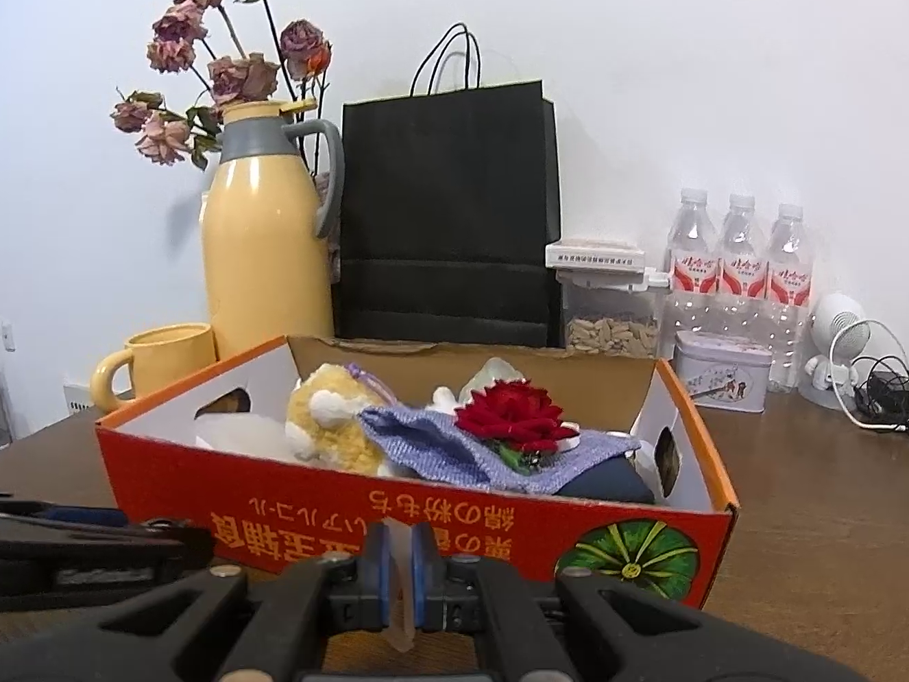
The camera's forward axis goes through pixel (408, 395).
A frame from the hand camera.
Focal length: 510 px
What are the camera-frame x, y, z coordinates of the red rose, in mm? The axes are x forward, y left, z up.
[243, -58, -1]

